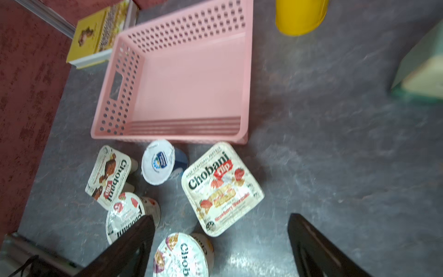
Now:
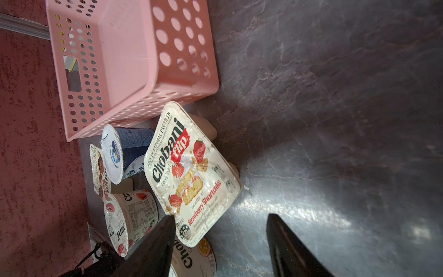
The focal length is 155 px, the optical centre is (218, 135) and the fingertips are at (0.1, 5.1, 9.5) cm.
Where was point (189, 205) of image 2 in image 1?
[219, 207]
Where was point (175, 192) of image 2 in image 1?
[207, 198]
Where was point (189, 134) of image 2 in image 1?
[232, 163]
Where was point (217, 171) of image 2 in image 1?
[249, 187]
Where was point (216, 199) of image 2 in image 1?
[244, 203]
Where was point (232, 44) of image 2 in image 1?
[259, 123]
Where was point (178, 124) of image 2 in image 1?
[225, 156]
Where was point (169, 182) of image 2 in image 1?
[204, 191]
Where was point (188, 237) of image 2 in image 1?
[213, 229]
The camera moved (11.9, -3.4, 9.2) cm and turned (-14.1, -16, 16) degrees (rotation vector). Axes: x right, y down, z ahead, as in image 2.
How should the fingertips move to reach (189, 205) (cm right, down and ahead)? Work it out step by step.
Match in image 1: (219, 207)
Lens distortion: small
Without the rotation = (219, 207) rotated by (14.1, 16, -16) degrees = (276, 159)
Disparity in x = 276 - 189 = 87 px
Pixels from centre = 276 - 218 = 58 px
Depth = (focal length * move right - pixels from centre * move ahead) / disparity = (155 * 11.9 - 58 * 9.2) / 87 = (1844.5 - 533.6) / 87 = 1310.9 / 87 = 15.1 cm
Right of the camera ~ -2.9 cm
Down from the camera ~ 6.3 cm
Offset = (right, down, depth) - fingertips = (-2.9, 6.3, 15.1) - (0.1, 5.1, 9.5) = (-3.0, 1.2, 5.6) cm
Between the fingers? no
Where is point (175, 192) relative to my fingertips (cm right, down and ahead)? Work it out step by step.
Match in image 1: (207, 198)
Lens distortion: small
Without the rotation = (207, 198) rotated by (14.1, 16, -16) degrees = (262, 153)
Disparity in x = 262 - 175 = 87 px
Pixels from centre = 262 - 218 = 44 px
Depth = (focal length * move right - pixels from centre * move ahead) / disparity = (155 * 11.9 - 44 * 9.2) / 87 = (1844.5 - 404.8) / 87 = 1439.7 / 87 = 16.5 cm
Right of the camera ~ -4.7 cm
Down from the camera ~ 5.6 cm
Offset = (right, down, depth) - fingertips = (-4.7, 5.6, 16.5) - (0.1, 5.1, 9.5) = (-4.8, 0.5, 7.0) cm
Between the fingers? no
